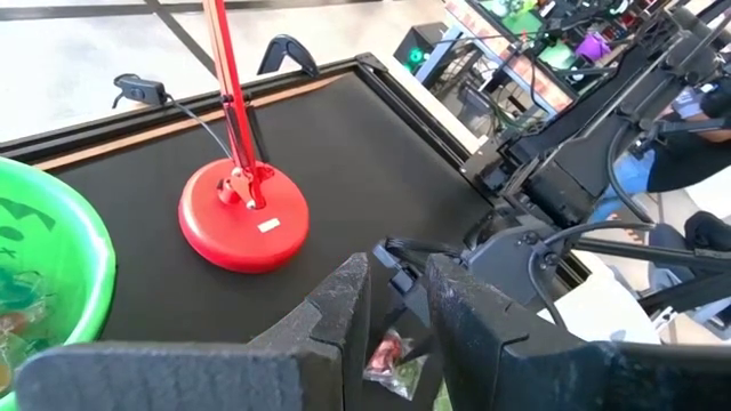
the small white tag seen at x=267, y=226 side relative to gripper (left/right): Left
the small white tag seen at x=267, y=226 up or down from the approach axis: Down
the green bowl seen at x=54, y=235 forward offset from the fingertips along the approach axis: 5.3 inches
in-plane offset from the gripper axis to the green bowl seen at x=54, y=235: 8.9 inches left, then 1.9 inches down
